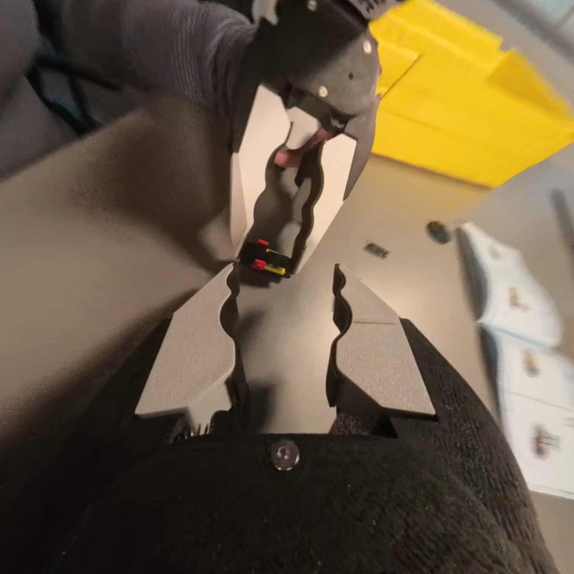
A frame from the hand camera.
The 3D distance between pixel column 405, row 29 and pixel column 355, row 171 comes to 0.364 m.
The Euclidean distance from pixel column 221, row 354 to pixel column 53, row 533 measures 0.046 m.
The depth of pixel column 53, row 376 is 0.122 m.
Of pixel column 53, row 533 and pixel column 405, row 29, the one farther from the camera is pixel column 405, row 29.
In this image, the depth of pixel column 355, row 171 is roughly 0.172 m.
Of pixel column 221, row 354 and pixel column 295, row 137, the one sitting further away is pixel column 295, row 137.
